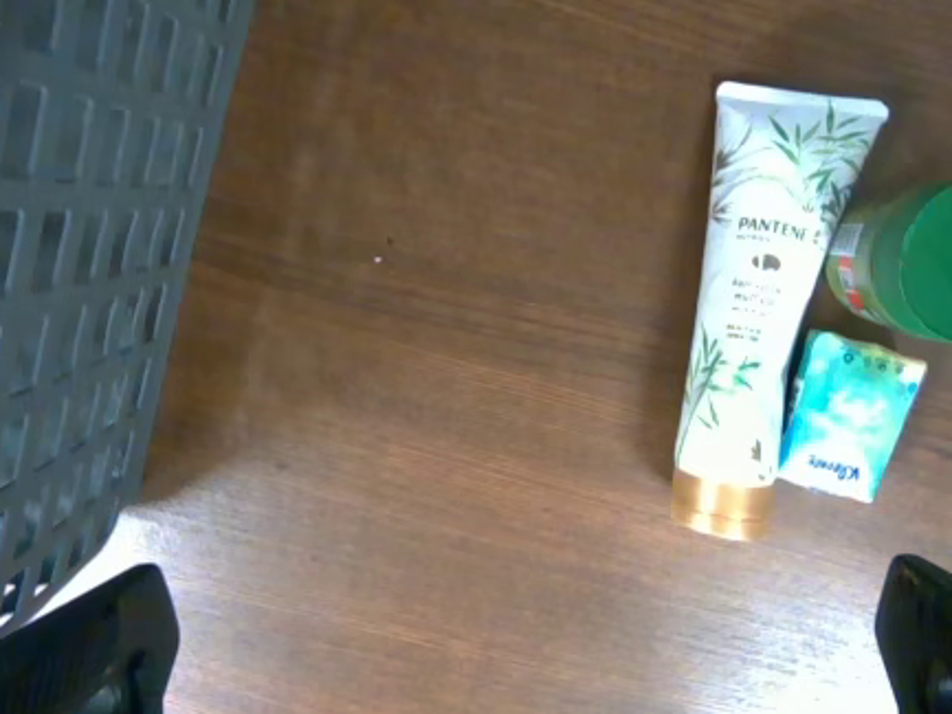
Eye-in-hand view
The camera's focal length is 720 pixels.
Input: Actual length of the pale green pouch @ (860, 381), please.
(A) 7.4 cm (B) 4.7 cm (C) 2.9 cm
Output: A
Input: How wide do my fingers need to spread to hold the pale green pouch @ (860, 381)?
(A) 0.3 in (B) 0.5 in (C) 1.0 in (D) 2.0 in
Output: D
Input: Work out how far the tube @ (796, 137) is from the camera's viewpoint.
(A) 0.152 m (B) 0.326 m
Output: B
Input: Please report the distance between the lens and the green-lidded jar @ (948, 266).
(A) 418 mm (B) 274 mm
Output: B
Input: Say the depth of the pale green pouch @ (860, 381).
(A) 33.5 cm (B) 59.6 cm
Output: A
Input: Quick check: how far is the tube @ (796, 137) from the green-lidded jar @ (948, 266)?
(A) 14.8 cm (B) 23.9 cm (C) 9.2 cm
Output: C
